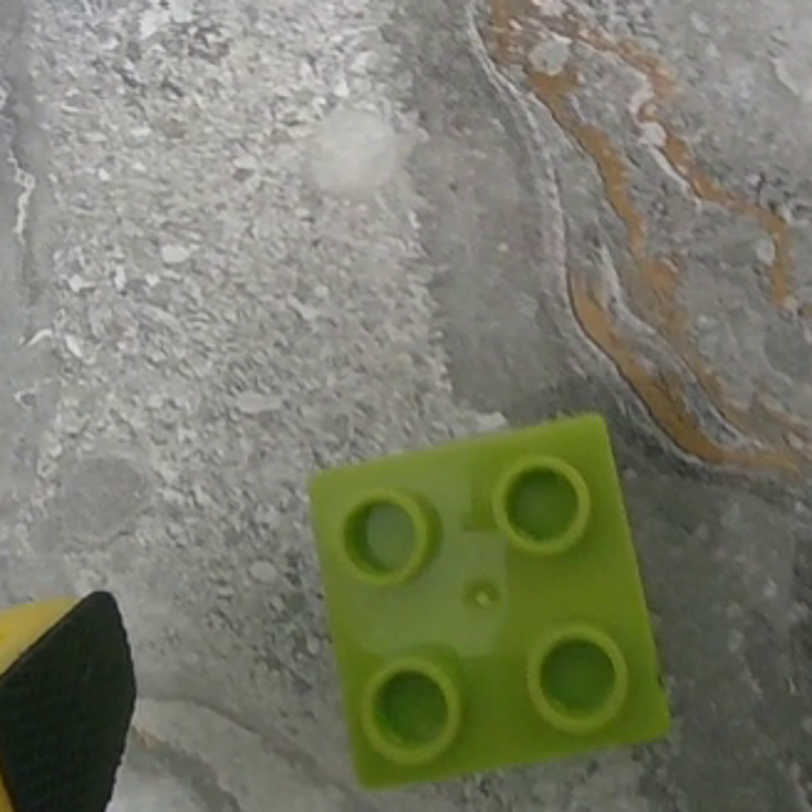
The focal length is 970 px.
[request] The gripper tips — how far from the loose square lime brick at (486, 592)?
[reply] 0.004 metres
